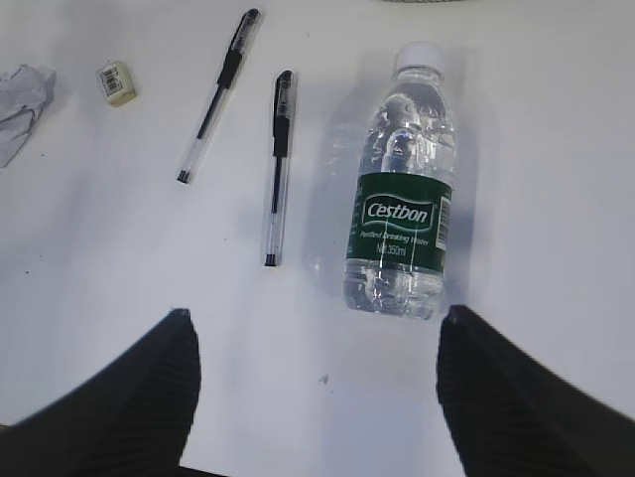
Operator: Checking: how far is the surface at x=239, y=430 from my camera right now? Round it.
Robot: 0.33m.
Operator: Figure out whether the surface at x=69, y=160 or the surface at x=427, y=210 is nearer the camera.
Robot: The surface at x=427, y=210.
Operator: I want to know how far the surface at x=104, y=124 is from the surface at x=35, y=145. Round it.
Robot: 0.07m.
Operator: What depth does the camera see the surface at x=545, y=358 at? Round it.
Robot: 0.30m.
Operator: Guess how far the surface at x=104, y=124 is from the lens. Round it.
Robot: 0.41m.
